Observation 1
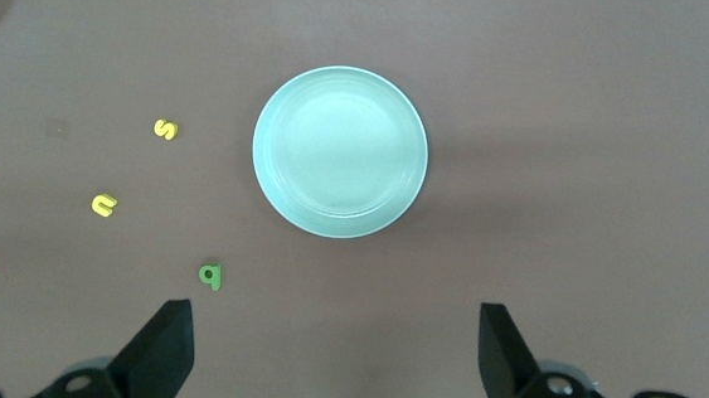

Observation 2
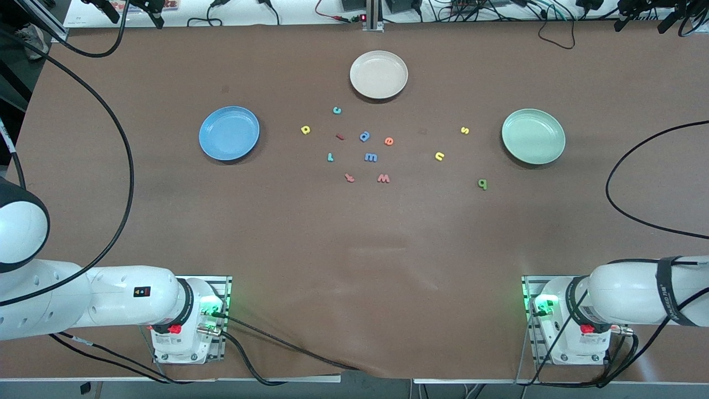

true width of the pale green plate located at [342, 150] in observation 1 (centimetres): 20.0
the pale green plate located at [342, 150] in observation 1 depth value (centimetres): 57.2
